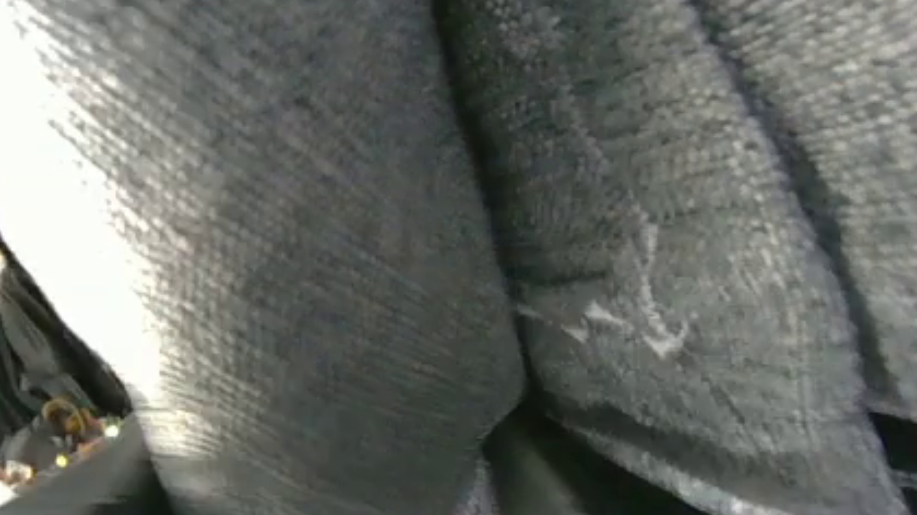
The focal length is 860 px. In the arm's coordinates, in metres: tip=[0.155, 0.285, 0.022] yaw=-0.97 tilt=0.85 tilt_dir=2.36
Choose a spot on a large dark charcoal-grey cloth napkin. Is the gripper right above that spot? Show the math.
Large dark charcoal-grey cloth napkin: at (450, 60)
Going straight down, the gripper lands at: (385, 368)
Error right in the image ≈ 0.009 m
Error up in the image ≈ 0.080 m
Image right, in the arm's axes = (cos(yaw), sin(yaw)) = (cos(-0.97), sin(-0.97)) = (0.565, -0.825)
Image up, in the arm's axes = (-sin(yaw), cos(yaw)) = (0.825, 0.565)
Move = error right * image right + error up * image up = 0.009 * (0.565, -0.825) + 0.080 * (0.825, 0.565) = (0.071, 0.038) m
Goal = tip + move = (0.155, 0.285) + (0.071, 0.038) = (0.226, 0.323) m
Length of the move = sqrt(0.071^2 + 0.038^2) = 0.081 m
Lined up (within 0.02 m)? 0.081 >= 0.02, so no
